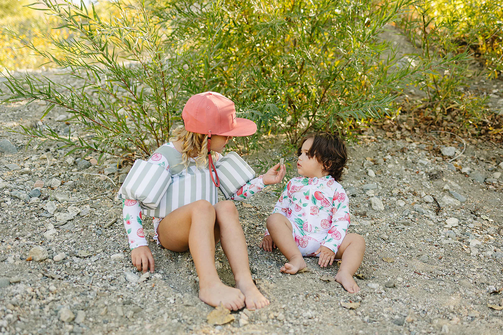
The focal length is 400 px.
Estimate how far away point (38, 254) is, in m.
1.89
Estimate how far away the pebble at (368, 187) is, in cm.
299.8
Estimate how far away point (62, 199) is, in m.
2.51
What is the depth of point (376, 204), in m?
2.81
